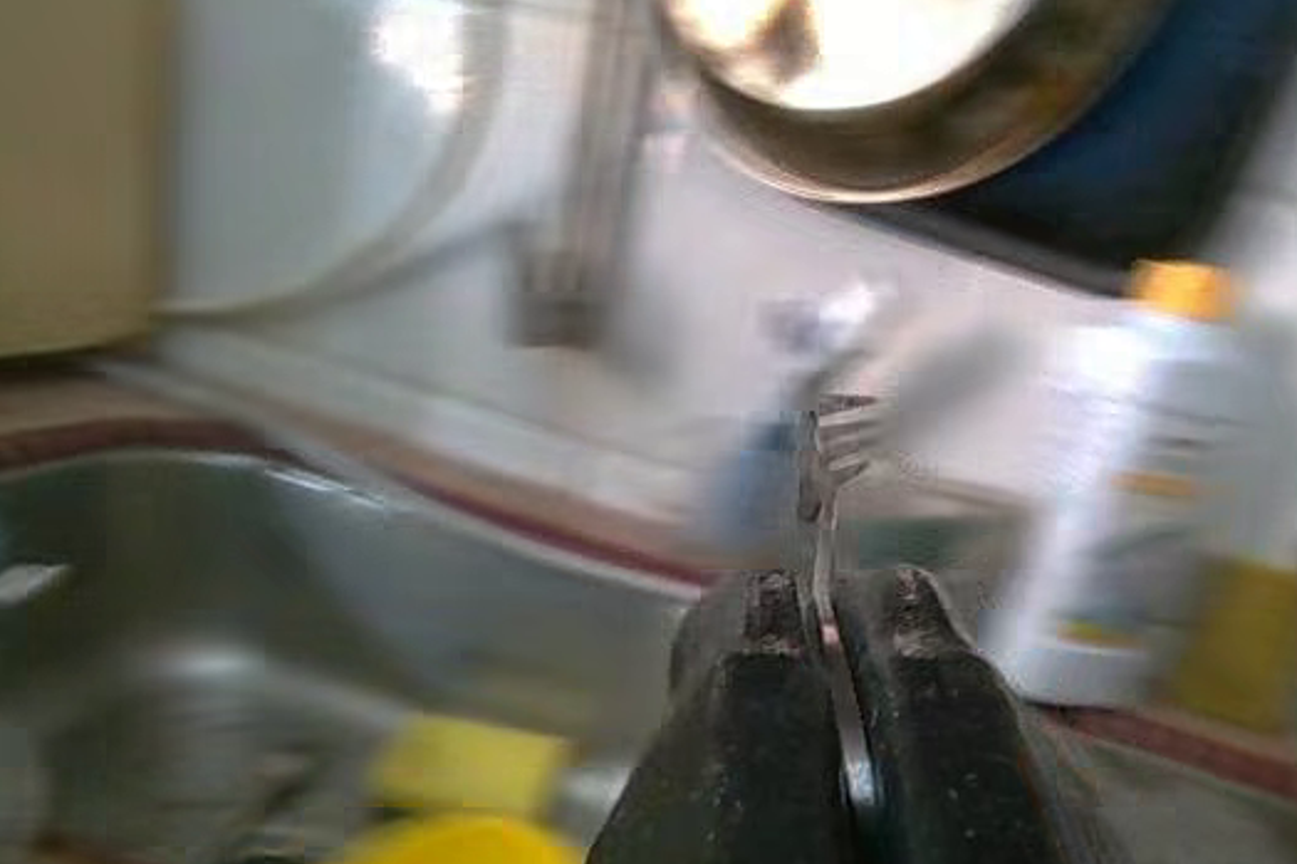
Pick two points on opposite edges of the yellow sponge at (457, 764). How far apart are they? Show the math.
Actual size ~ 10.0 cm
Edges: (381, 760), (558, 771)
Apparent size = sqrt((558 - 381)**2 + (771 - 760)**2) = 177 px
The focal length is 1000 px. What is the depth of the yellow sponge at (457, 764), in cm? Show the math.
Distance from the camera = focal length * actual size / apparent size = 1000 * 10.0 / 177 = 56.5 cm
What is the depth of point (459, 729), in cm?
59.2
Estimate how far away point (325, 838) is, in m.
0.535
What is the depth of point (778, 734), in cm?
6.7
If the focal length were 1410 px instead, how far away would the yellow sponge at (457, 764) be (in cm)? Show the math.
Distance from the camera = focal length * actual size / apparent size = 1410 * 10.0 / 177 = 79.7 cm
